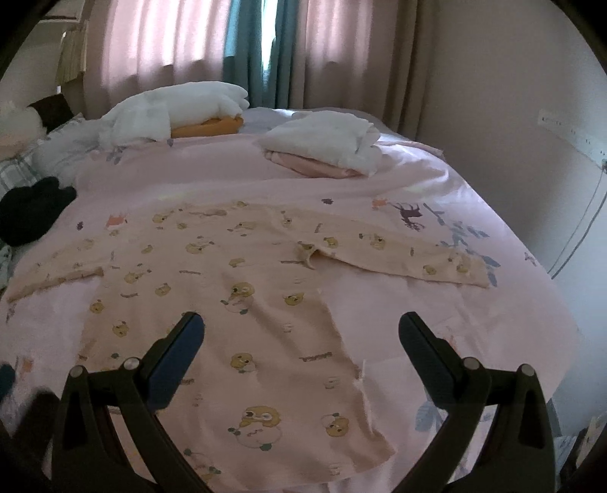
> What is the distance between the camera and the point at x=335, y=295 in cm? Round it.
30 cm
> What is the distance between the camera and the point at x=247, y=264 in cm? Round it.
32 cm
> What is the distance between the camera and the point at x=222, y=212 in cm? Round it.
42 cm
